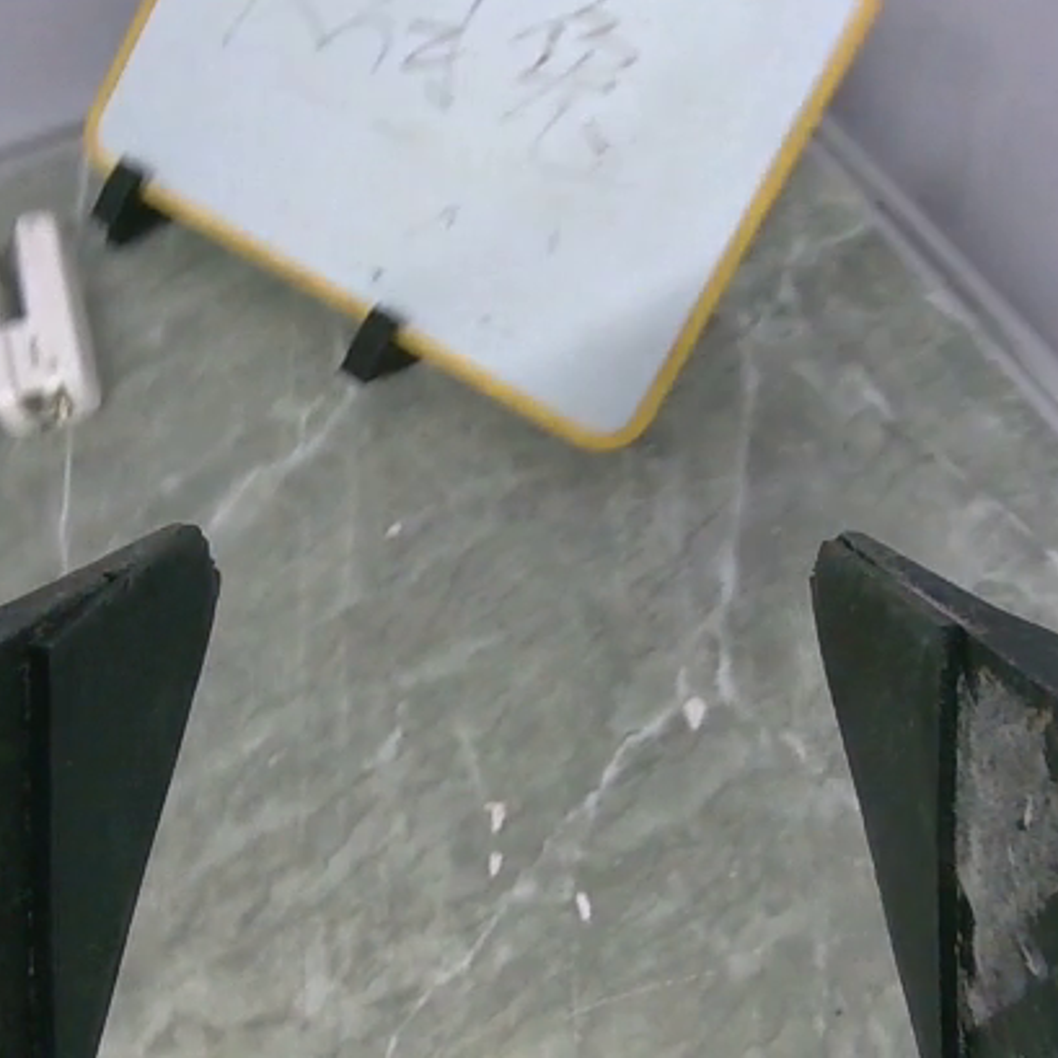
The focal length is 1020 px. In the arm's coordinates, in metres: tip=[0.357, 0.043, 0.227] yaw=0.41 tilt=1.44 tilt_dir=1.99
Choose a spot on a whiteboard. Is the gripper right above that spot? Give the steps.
Whiteboard: pixel (495, 81)
Spot straight below the gripper: (563, 834)
Gap right in the image ≈ -0.026 m
Gap up in the image ≈ 0.273 m
Image right, in the arm's axes = (cos(yaw), sin(yaw)) = (cos(0.41), sin(0.41)) = (0.917, 0.399)
Image up, in the arm's axes = (-sin(yaw), cos(yaw)) = (-0.399, 0.917)
Move = gap right × image right + gap up × image up = -0.026 × (0.917, 0.399) + 0.273 × (-0.399, 0.917) = (-0.133, 0.240) m
Target = tip + move = (0.357, 0.043) + (-0.133, 0.240) = (0.224, 0.283) m
Length of the move = √((-0.133)² + 0.240²) = 0.274 m
Lined up (within 0.02 m)? 0.274 ≥ 0.02, so no
